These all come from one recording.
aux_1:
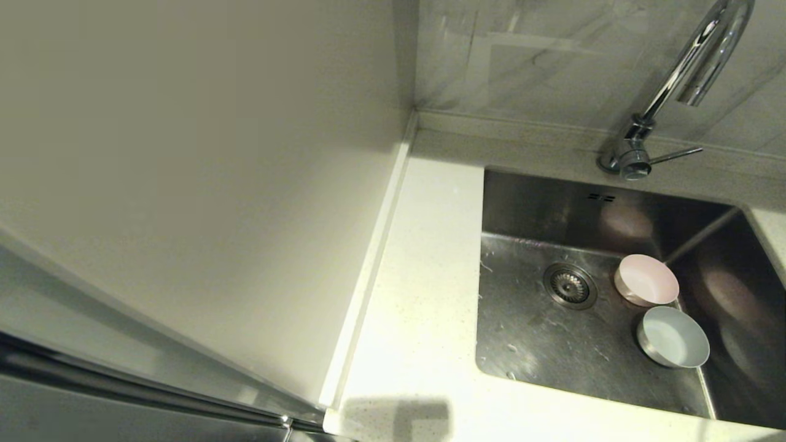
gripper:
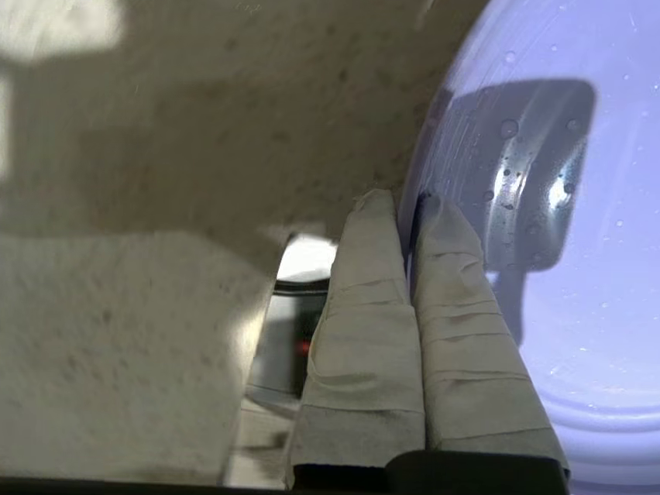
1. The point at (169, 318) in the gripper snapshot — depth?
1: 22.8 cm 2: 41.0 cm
2
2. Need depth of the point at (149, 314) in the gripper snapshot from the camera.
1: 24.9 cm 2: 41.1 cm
2
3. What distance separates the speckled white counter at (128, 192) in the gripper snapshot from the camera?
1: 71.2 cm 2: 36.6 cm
2
